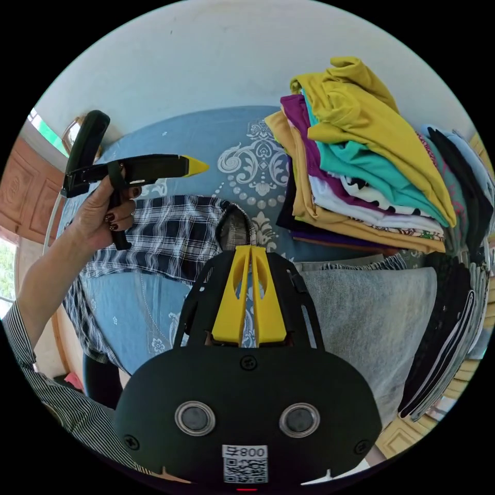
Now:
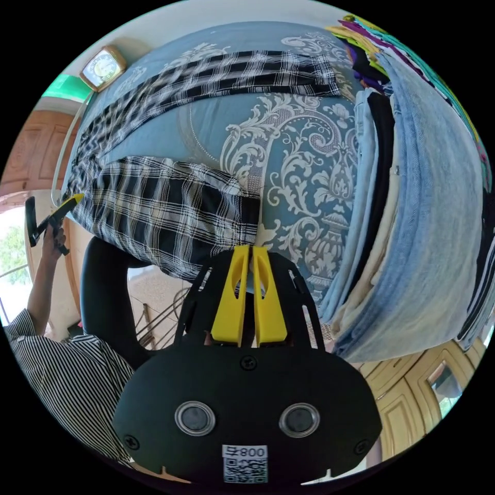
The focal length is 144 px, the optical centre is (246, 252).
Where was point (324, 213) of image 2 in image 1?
hidden
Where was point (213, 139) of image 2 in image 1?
[162, 322]
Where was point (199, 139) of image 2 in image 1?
[153, 318]
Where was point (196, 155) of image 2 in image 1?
[154, 331]
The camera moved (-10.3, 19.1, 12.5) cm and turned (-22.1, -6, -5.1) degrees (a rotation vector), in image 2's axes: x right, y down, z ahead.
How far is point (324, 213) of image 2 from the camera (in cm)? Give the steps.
Match in image 1: hidden, so can't triangulate
Depth by eye ≈ 16.4 cm
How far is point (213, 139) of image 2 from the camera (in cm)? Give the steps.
Match in image 1: (162, 322)
Lens distortion: too large to triangulate
Depth by eye ≈ 17.6 cm
